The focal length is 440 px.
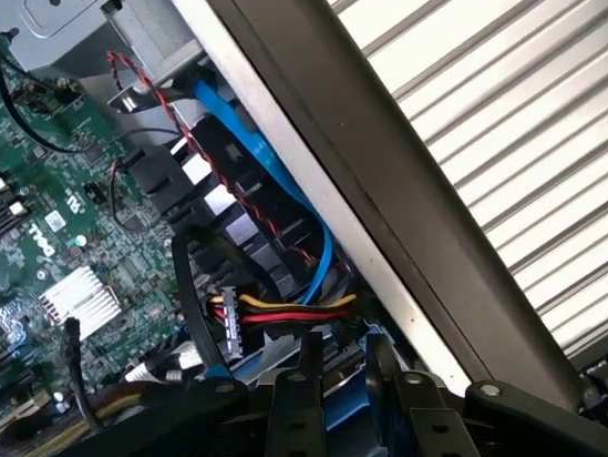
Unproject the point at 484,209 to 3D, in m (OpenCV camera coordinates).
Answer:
(0.142, -0.015, 0.338)

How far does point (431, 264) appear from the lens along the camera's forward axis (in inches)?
6.47

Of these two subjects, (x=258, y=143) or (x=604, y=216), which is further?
(x=604, y=216)

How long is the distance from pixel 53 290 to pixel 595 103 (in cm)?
43.4

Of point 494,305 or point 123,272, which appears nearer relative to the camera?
point 494,305

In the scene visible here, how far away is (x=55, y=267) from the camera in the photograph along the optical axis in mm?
331

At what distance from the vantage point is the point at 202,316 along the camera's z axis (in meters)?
0.157

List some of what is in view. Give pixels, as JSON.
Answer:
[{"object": "disk", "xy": [353, 419]}]

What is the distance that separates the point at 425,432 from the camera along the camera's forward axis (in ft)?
0.275

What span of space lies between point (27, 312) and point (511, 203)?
38.5 centimetres

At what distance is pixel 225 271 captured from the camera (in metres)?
0.249

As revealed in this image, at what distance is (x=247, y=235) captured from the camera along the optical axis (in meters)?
0.241

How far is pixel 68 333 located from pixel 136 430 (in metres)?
0.222

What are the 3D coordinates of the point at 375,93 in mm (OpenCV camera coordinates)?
(27, -50, 162)

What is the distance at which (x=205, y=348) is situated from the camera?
15.3 cm

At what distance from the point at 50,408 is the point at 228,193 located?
23.9 centimetres

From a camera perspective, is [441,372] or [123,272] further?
[123,272]

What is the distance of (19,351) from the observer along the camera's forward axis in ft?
1.107
